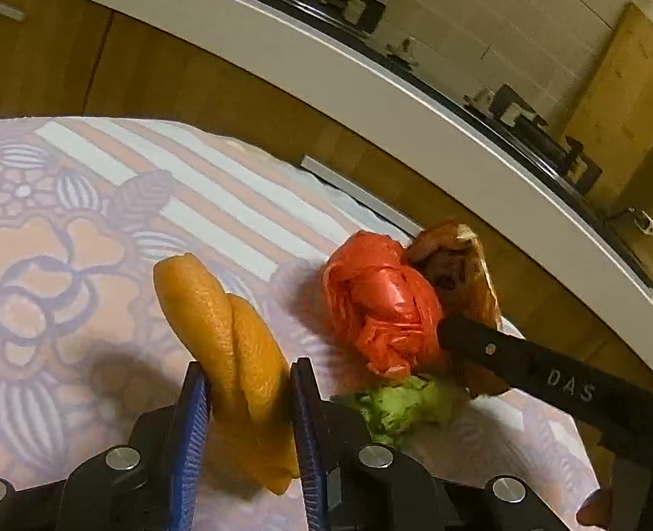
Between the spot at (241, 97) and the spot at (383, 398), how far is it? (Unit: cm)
Approx. 27.2 cm.
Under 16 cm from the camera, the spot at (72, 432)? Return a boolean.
True
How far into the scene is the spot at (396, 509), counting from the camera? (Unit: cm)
Approx. 6.2 cm.
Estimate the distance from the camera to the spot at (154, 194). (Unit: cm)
Approx. 23.2 cm.
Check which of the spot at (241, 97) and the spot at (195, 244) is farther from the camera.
The spot at (241, 97).
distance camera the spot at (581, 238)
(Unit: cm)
Approx. 34.2 cm.
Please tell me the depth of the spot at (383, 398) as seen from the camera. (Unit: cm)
Approx. 18.7 cm.
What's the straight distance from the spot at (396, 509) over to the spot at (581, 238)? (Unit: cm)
Approx. 35.9 cm.
